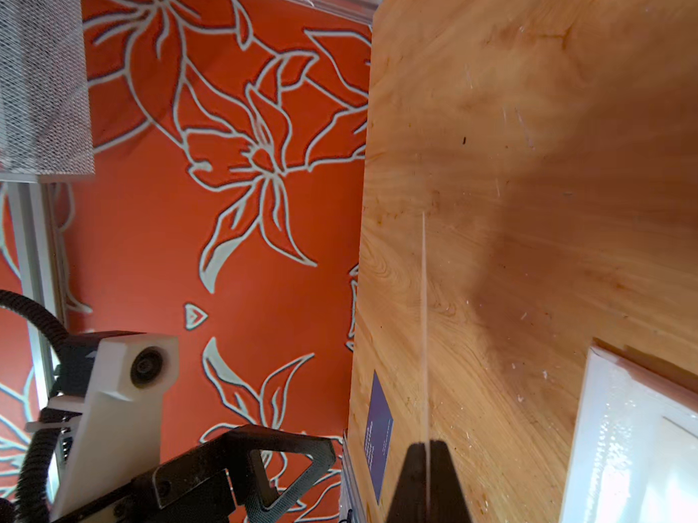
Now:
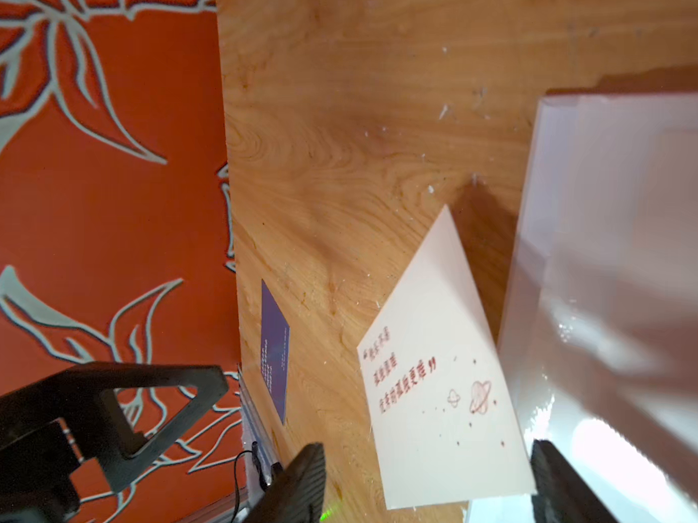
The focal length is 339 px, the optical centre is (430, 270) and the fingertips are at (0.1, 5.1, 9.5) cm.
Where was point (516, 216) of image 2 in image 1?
[574, 421]
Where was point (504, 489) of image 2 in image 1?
out of view
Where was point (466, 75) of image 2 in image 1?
[540, 299]
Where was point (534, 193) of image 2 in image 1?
[585, 413]
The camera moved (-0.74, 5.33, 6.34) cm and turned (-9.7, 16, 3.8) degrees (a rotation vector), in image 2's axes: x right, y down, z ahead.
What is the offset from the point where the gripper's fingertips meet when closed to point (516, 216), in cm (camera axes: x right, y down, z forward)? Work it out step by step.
Same point in image 1: (574, 421)
Lens distortion: small, but non-square pixels can throw off triangulation
Depth: about 12.7 cm
Right of the camera = (x - centre x) * depth / focal length = (516 - 430) * 12.7 / 339 = 3.2 cm
Down from the camera = (y - centre y) * depth / focal length = (216 - 270) * 12.7 / 339 = -2.0 cm
From the fingertips = (right, down, depth) - fingertips = (3.2, -2.0, 12.7) - (0.1, 5.1, 9.5) = (3.1, -7.1, 3.2) cm
Would closing now pinch that exact spot? no
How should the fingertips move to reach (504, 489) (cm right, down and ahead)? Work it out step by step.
Same point in image 1: out of view, so can't triangulate
Depth: about 10.5 cm
Right of the camera: about 2.3 cm
Down from the camera: about 6.3 cm
From the fingertips = (right, down, depth) - fingertips = (2.3, 6.3, 10.5) - (0.1, 5.1, 9.5) = (2.2, 1.2, 1.0) cm
Would closing now pinch that exact spot? maybe
